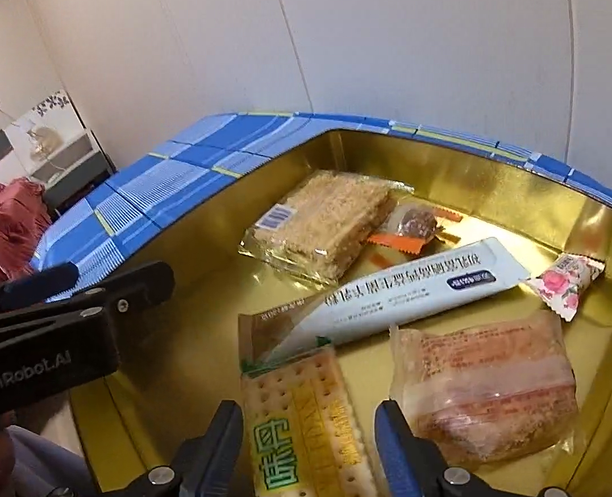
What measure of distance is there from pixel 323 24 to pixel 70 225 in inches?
19.65

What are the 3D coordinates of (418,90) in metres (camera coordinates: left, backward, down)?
(-0.137, -0.389, -0.203)

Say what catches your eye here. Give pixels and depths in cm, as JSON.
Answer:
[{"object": "gold tray", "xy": [486, 186], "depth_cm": 22.0}, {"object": "long white pack", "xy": [416, 288], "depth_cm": 18.7}, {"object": "grain bar pack", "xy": [327, 218], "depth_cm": 24.1}, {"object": "green-edged cracker pack", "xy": [309, 452], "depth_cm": 11.9}]

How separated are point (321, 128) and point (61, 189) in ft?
7.249

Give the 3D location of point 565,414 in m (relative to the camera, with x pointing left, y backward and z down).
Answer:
(-0.099, -0.093, 0.057)

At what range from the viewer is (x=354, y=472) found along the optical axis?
0.109 meters

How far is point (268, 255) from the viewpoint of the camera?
24.5 cm

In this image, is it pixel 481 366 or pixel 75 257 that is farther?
pixel 75 257

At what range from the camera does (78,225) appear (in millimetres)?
475

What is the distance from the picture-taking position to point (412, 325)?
18.2 centimetres

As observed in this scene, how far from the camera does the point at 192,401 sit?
18.0cm

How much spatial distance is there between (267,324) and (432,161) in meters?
0.169

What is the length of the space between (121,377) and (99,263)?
0.188 m

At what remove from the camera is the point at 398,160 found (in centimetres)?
27.1

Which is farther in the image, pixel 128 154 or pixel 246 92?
pixel 128 154

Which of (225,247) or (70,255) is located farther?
(70,255)

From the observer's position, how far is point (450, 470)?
0.223ft

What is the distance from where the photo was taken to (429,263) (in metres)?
0.198
